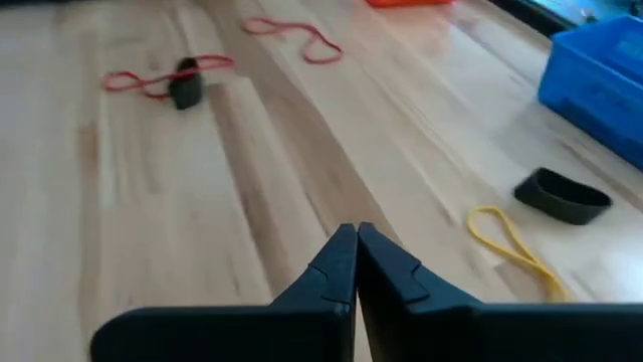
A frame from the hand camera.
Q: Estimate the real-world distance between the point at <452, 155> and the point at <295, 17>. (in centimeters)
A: Roughly 26.3 centimeters.
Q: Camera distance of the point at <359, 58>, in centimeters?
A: It's about 34.5 centimeters away.
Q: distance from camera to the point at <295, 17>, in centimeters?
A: Maybe 39.6 centimeters.
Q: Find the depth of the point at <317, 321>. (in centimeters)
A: It's roughly 3.4 centimeters from the lens.
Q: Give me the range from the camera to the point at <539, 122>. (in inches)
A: Maybe 11.6 inches.
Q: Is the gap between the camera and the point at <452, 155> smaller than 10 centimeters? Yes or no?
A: no
